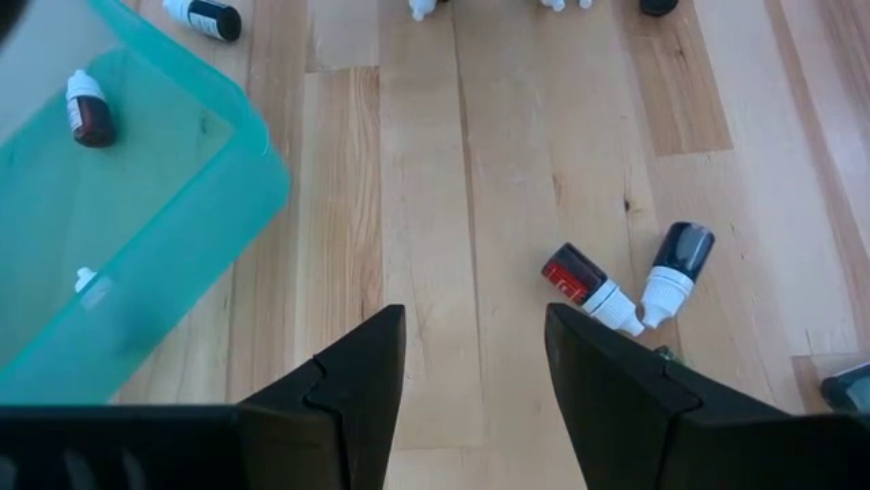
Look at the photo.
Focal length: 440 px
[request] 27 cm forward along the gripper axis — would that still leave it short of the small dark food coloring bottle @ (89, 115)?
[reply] no
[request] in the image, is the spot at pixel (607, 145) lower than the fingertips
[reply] no
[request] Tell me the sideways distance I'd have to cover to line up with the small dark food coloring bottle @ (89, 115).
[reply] 20.3 cm to the left
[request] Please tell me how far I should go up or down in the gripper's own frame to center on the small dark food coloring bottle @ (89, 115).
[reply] 4.3 cm up
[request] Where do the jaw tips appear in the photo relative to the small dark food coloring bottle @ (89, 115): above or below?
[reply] below
